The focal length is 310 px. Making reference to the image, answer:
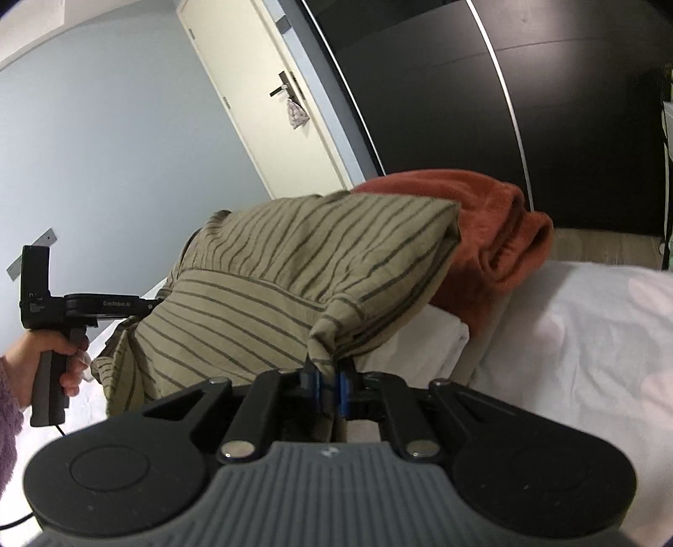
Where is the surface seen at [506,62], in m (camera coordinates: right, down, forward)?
(0.576, -0.722, 0.715)

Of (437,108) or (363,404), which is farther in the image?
(437,108)

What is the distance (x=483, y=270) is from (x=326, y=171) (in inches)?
57.72

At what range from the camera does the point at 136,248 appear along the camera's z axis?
154.5 cm

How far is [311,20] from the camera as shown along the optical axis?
3.448ft

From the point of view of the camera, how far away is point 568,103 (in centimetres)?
65.4

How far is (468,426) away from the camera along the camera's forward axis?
61 millimetres

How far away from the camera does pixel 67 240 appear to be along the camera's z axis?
126.9 centimetres

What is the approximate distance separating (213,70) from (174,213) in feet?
3.189

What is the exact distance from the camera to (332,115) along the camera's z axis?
1.300 metres

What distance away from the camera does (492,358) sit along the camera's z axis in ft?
0.857

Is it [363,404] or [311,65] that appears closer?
[363,404]

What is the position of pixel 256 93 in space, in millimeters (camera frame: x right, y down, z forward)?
(-417, -1062, 1488)

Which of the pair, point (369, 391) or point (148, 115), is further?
point (148, 115)

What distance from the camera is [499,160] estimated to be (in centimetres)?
98.8

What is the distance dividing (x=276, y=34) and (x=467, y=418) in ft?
5.425

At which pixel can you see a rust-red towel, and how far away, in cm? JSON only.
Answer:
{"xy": [496, 236], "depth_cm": 25.0}

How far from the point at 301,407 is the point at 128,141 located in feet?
6.460
